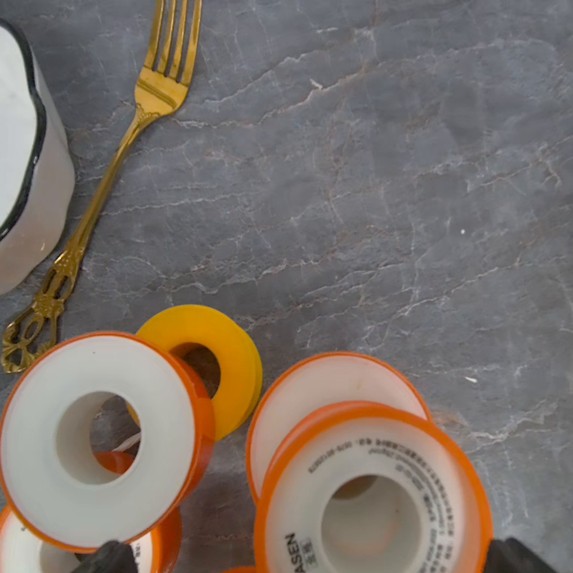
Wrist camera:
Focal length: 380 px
Of left or right, which half of the picture contains the orange-flanged sealing tape spool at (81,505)?
left
Should someone who says the orange-flanged sealing tape spool appears left of the gripper in the wrist camera view be corrected?
no
